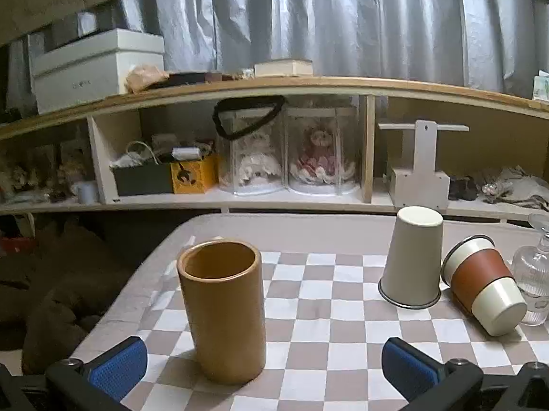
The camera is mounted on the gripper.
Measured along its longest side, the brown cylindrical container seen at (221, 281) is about 0.14m.
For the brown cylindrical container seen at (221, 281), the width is 0.07m.
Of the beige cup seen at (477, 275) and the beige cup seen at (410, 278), the beige cup seen at (410, 278) is taller.
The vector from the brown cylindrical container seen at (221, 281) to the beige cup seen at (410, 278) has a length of 0.25m.
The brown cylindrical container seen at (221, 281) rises 0.12m from the bed.
